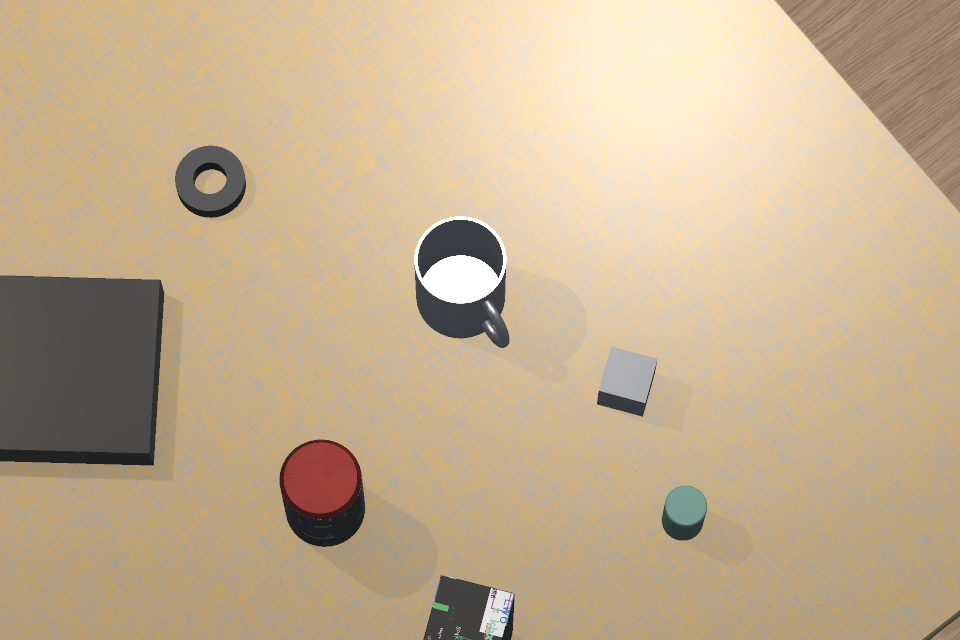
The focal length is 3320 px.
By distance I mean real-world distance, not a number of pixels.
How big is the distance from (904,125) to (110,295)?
134.8cm

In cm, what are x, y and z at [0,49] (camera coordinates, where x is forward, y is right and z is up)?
(322.4, -46.6, 26.3)

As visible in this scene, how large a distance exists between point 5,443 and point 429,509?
0.396m

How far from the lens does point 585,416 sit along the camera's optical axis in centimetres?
311.0

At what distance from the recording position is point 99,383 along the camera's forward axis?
3.077 metres

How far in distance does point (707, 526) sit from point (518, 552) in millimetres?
177

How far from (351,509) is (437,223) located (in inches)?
11.01

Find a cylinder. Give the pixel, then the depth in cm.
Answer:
(684, 513), 302.5 cm

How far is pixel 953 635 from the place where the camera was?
12.827 ft

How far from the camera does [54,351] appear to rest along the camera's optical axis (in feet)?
10.126

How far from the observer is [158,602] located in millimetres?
3054

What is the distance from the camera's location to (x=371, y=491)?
3087 mm

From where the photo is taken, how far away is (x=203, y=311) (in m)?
3.141

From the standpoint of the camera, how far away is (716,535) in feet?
10.089

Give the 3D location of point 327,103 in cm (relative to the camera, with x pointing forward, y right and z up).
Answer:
(320.7, -14.7, 20.9)

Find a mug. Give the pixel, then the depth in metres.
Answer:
(462, 279), 3.148 metres
